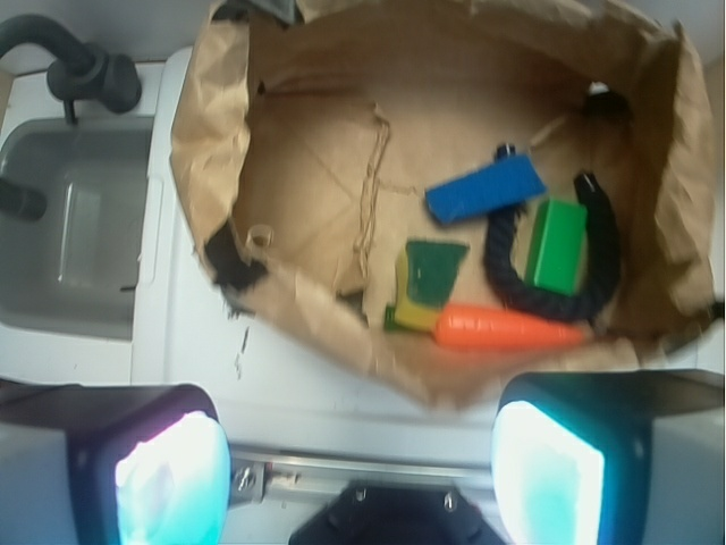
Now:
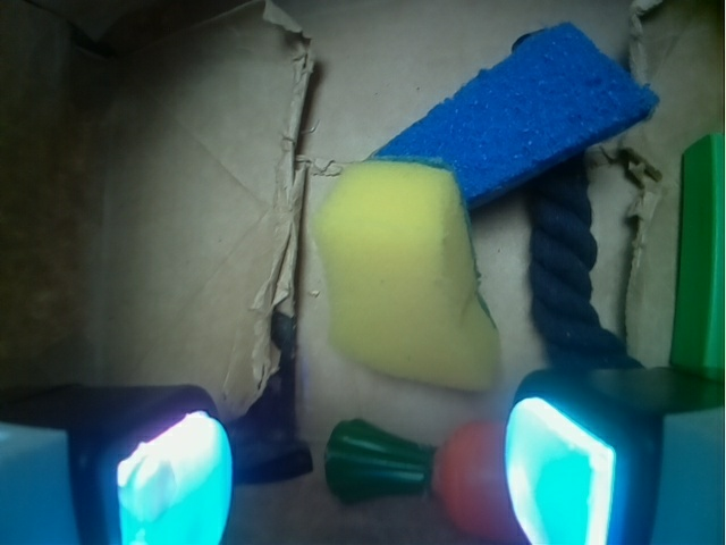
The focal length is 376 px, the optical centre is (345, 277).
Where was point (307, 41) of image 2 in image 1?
[387, 123]
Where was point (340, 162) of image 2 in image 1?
[394, 185]
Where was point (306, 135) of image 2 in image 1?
[379, 168]
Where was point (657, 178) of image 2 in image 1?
[525, 213]
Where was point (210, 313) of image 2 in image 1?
[320, 248]
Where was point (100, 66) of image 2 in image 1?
[257, 99]
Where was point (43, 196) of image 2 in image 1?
hidden
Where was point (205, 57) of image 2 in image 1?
[326, 113]
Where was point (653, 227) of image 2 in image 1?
[521, 232]
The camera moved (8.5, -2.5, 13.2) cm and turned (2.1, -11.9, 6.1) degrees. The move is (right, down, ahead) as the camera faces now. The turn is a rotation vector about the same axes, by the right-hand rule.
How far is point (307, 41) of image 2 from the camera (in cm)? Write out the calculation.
Match in image 1: (387, 123)
Lens distortion: too large to triangulate
Depth by eye ≈ 12.4 cm
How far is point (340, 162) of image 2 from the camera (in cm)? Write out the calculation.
Match in image 1: (394, 185)
Lens distortion: small
Corrected for the turn = (394, 185) rotated by (-2.1, 11.9, -6.1) degrees = (466, 186)
Shift in x = 466 - 340 = 126 px
Pixels from centre = 466 - 345 = 121 px
Depth = (focal length * move right - pixels from centre * move ahead) / shift = (376 * 8.5 - 121 * 13.2) / 126 = (3196 - 1597.2) / 126 = 1598.8 / 126 = 12.7 cm
